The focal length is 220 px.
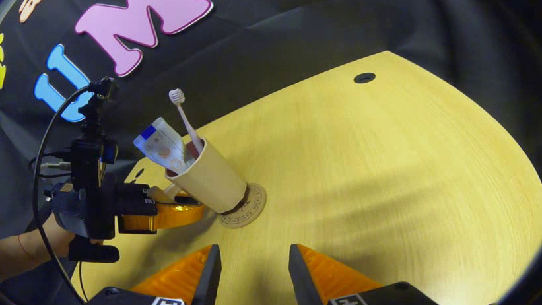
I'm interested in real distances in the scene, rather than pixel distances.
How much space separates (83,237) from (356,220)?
1.015ft

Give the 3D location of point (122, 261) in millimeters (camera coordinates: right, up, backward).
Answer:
(-319, -275, -322)

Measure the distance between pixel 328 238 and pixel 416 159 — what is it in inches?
5.76

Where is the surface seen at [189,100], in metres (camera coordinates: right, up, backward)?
(-0.248, 0.183, -0.599)

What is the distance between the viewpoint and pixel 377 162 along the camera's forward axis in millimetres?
241

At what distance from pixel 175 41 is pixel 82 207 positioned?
1.612 feet

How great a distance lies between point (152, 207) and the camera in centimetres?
21.2

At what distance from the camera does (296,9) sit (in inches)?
15.67

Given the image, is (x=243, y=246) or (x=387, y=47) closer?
(x=243, y=246)

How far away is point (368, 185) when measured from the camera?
0.738ft

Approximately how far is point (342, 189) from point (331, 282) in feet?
0.531

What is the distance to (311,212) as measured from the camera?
236 mm

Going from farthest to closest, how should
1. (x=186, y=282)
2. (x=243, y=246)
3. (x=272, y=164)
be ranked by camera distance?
(x=272, y=164)
(x=243, y=246)
(x=186, y=282)

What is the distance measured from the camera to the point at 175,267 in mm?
102

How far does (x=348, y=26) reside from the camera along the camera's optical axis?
426 millimetres

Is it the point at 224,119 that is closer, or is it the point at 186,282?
the point at 186,282

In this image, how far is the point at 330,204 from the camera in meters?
0.232

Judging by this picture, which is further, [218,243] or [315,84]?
[315,84]

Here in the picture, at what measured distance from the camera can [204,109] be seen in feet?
2.078

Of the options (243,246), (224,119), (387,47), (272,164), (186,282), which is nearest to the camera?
(186,282)

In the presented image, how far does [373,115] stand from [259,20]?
1.196 ft

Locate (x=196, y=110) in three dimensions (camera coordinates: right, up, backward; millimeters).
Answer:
(-235, 153, -634)

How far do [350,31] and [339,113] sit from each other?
29.5 centimetres
